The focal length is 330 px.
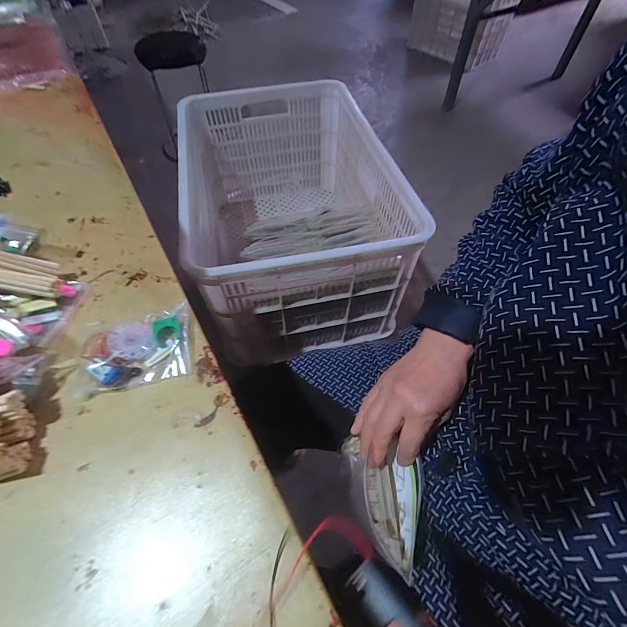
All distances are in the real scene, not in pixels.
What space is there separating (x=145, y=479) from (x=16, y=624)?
0.337 ft

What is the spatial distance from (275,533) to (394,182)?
0.60 m

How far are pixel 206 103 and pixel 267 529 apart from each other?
92.4 cm

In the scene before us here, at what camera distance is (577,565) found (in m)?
0.17

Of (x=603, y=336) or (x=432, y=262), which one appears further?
(x=432, y=262)

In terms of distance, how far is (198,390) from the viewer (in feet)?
0.96

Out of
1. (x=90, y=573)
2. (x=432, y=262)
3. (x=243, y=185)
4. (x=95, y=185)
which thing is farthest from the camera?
(x=432, y=262)

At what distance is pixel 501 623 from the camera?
0.30 metres

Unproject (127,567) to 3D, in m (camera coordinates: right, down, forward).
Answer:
(-0.127, 0.173, 0.227)

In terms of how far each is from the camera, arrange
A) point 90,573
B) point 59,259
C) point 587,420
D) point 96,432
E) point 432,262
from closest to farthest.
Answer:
point 587,420 < point 90,573 < point 96,432 < point 59,259 < point 432,262

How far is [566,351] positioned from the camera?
0.20 metres

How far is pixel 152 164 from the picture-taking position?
63.43 inches

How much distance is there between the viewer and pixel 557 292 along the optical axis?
0.21 metres

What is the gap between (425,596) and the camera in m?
0.35

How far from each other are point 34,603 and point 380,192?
73.7 cm

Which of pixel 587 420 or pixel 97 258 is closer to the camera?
pixel 587 420

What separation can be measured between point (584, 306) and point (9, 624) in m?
0.41

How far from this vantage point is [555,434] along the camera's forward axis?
18.3 cm

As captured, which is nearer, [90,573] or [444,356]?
[90,573]

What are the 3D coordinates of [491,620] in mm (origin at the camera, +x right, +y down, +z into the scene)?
(165, 285, 309)

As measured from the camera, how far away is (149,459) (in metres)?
0.26

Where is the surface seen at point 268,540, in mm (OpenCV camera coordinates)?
(-32, 160, 233)

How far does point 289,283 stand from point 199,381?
0.29 meters
